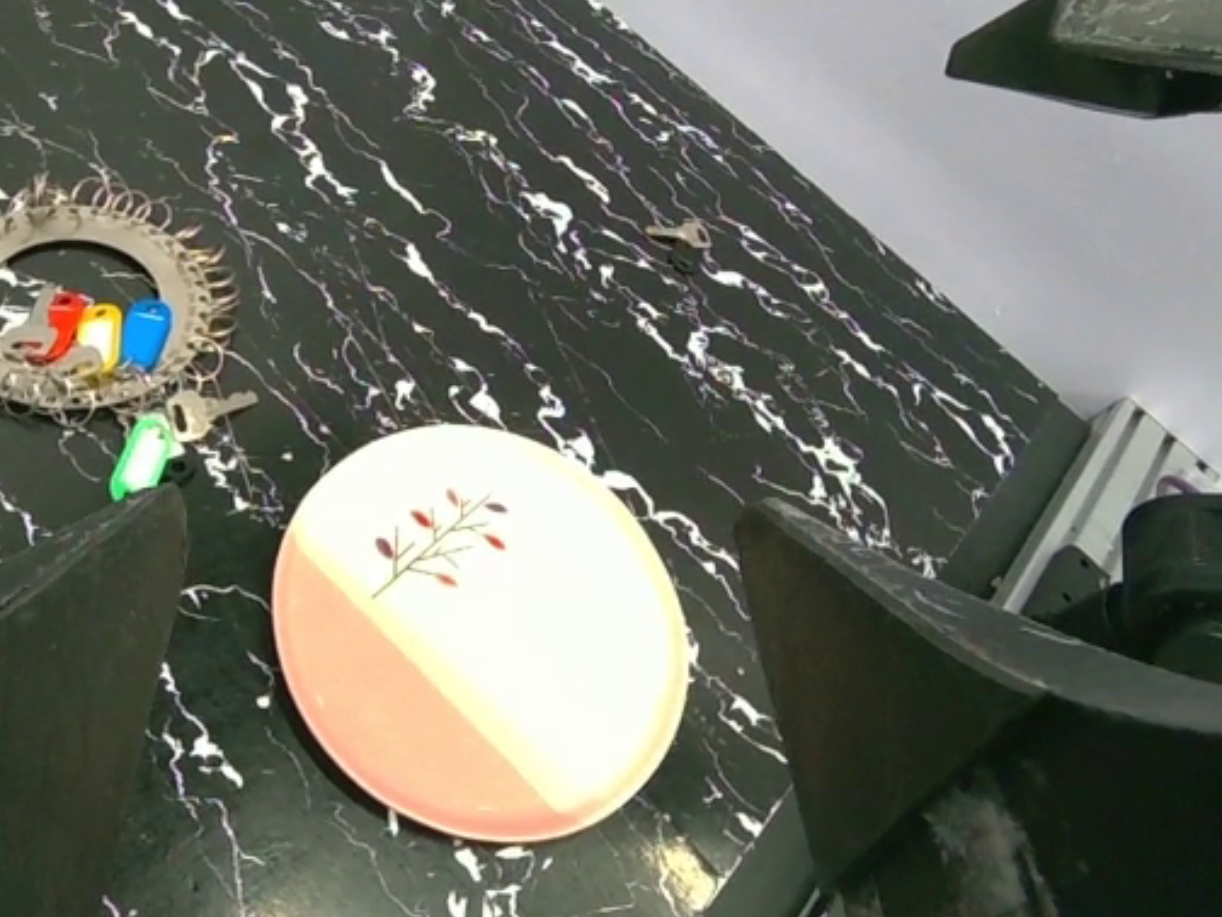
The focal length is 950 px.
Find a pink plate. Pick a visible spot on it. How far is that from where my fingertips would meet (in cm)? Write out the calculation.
Where the fingertips would meet: pixel (466, 512), depth: about 14.9 cm
Pink plate: pixel (483, 624), depth: about 45.6 cm
Forward = object depth - fingertip depth = 45.6 - 14.9 = 30.7 cm
Right of the fingertips: about 0.4 cm
Down from the fingertips: about 9.4 cm
Distance = sqrt(forward^2 + right^2 + down^2) = sqrt(30.7^2 + 0.4^2 + 9.4^2) = 32.1 cm
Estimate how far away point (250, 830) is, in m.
0.379
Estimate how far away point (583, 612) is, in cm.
47.7
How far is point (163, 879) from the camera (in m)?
0.359
